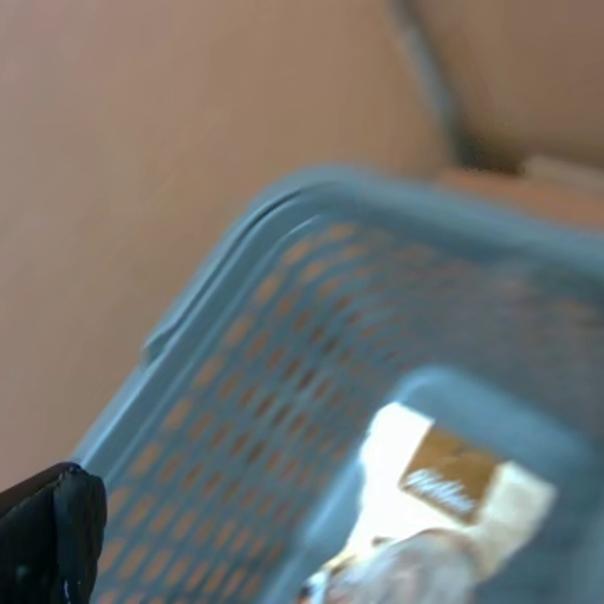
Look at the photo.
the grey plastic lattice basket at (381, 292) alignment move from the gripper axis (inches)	0.8 to the right; 4.4 down
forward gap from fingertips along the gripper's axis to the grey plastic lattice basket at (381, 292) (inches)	12.7
